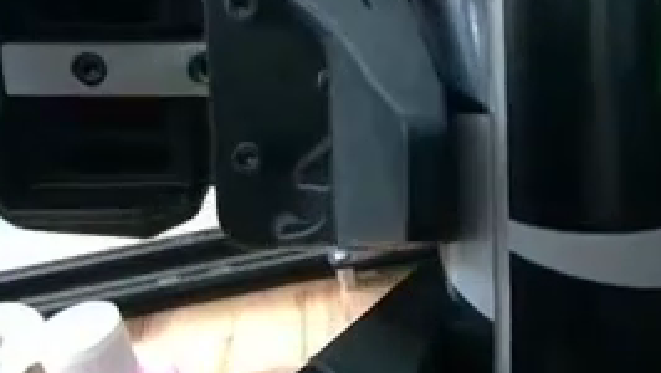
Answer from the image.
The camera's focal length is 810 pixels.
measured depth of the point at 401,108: 81 millimeters
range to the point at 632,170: 75 millimeters
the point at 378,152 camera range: 84 millimeters
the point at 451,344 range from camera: 86 millimeters
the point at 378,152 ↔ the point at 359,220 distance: 9 millimeters
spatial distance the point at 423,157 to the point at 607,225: 19 millimeters
